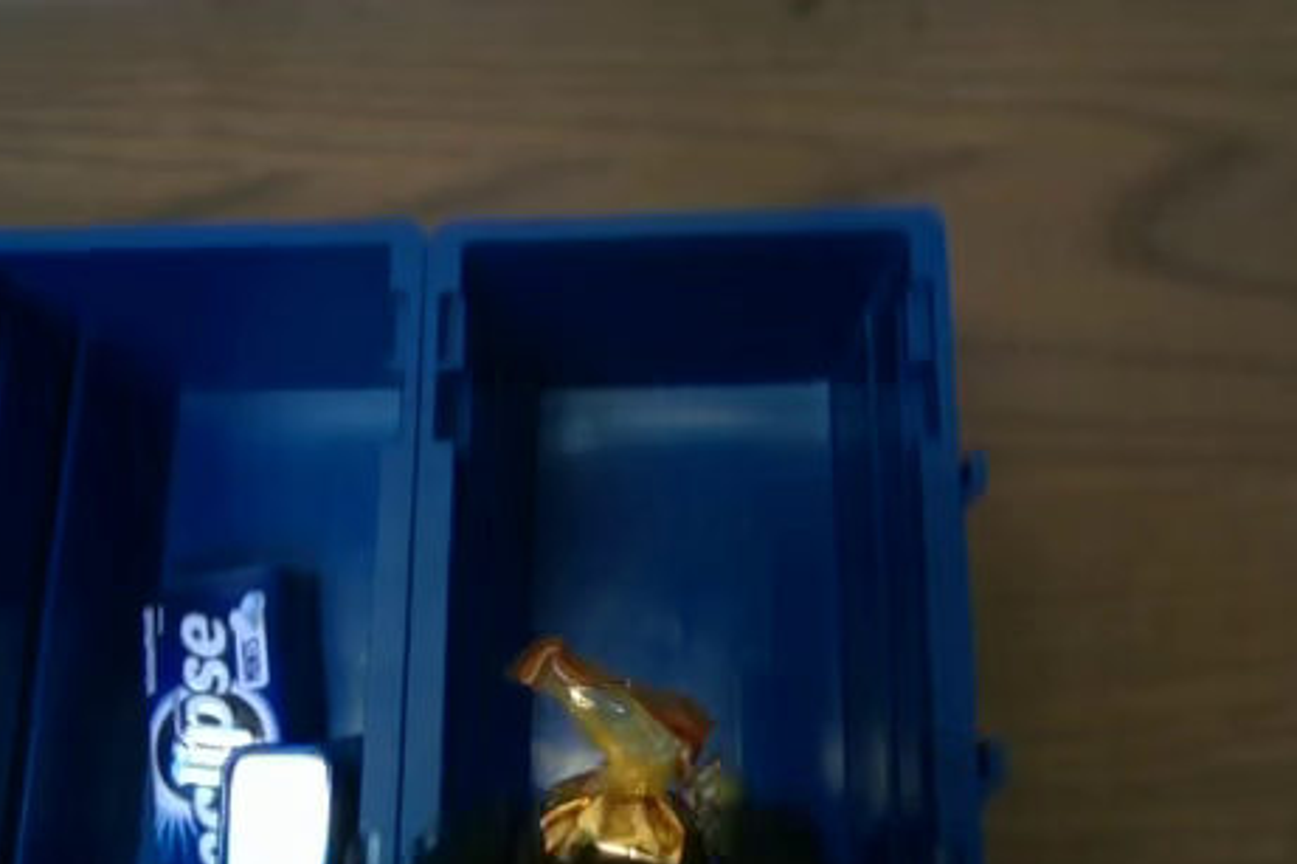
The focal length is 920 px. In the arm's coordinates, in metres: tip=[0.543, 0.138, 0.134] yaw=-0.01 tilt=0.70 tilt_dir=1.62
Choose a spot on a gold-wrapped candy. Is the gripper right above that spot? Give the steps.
Gold-wrapped candy: at (617, 842)
Going straight down, the gripper lands at: (628, 798)
Gap right in the picture ≈ 0.000 m
Gap up in the picture ≈ -0.002 m
Picture right, in the arm's axes = (cos(yaw), sin(yaw)) = (cos(-0.01), sin(-0.01)) = (1.000, -0.010)
Picture up, in the arm's axes = (-sin(yaw), cos(yaw)) = (0.010, 1.000)
Move = gap right * picture right + gap up * picture up = 0.000 * (1.000, -0.010) + (-0.002) * (0.010, 1.000) = (0.000, -0.002) m
Target = tip + move = (0.543, 0.138) + (0.000, -0.002) = (0.543, 0.136) m
Length of the move = sqrt(0.000^2 + (-0.002)^2) = 0.002 m
Lined up (within 0.02 m)? 0.002 < 0.02, so yes
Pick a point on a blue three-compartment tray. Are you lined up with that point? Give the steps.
Blue three-compartment tray: at (941, 423)
Going straight down, the gripper lands at: (628, 798)
Gap right in the picture ≈ 0.053 m
Gap up in the picture ≈ 0.064 m
Picture right, in the arm's axes = (cos(yaw), sin(yaw)) = (cos(-0.01), sin(-0.01)) = (1.000, -0.010)
Picture up, in the arm's axes = (-sin(yaw), cos(yaw)) = (0.010, 1.000)
Move = gap right * picture right + gap up * picture up = 0.053 * (1.000, -0.010) + 0.064 * (0.010, 1.000) = (0.054, 0.063) m
Target = tip + move = (0.543, 0.138) + (0.054, 0.063) = (0.597, 0.201) m
Length of the move = sqrt(0.054^2 + 0.063^2) = 0.083 m
Lined up (within 0.02 m)? 0.083 >= 0.02, so no
